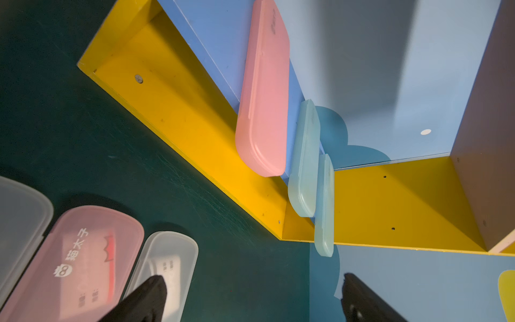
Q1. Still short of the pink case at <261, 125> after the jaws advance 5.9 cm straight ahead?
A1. yes

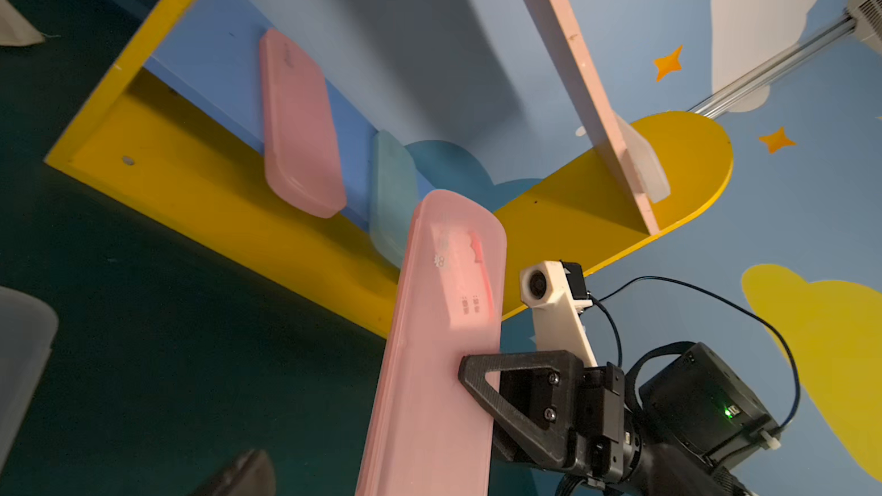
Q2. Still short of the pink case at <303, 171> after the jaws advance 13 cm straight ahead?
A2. yes

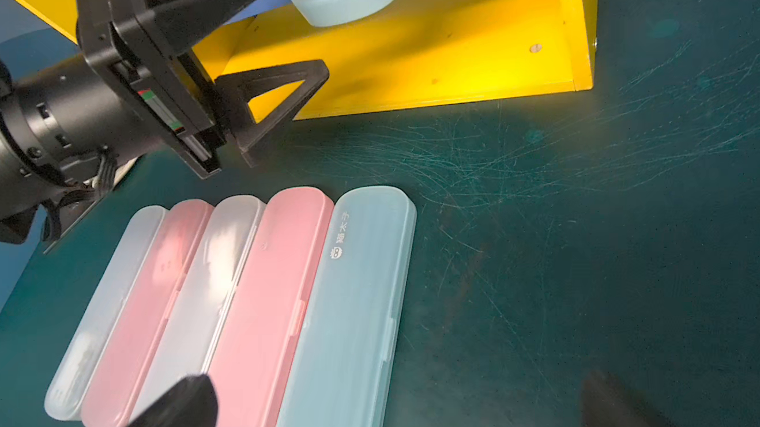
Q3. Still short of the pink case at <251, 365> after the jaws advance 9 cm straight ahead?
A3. yes

